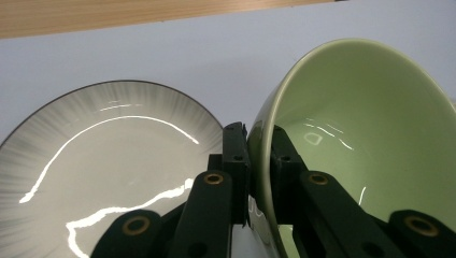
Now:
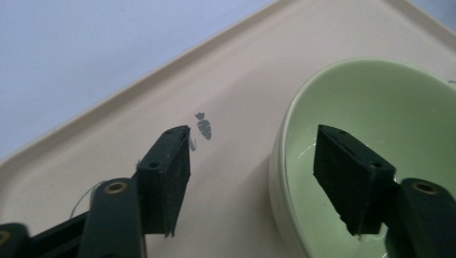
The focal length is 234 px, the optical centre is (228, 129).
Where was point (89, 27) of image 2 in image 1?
hidden
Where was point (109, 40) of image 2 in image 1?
hidden
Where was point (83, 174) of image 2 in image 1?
hidden
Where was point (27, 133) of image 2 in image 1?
hidden
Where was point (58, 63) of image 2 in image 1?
hidden
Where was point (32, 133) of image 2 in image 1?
hidden
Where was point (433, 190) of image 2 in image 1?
on the gripper
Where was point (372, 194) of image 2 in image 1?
on the gripper
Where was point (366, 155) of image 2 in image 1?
on the gripper
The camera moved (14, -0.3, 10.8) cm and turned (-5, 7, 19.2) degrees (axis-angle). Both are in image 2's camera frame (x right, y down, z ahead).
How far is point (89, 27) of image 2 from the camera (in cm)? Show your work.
In image 1: hidden, so can't triangulate
Depth ~ 17.7 cm
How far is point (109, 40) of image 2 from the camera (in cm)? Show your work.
In image 1: hidden, so can't triangulate
Depth ~ 17.5 cm
